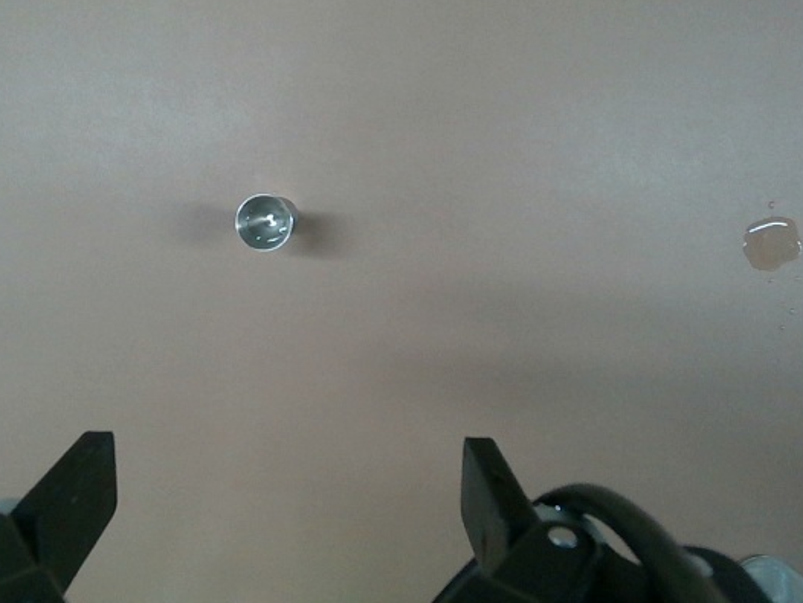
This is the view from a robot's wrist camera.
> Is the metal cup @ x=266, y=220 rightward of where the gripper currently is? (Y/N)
N.
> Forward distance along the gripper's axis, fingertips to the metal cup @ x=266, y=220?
40.0 cm.
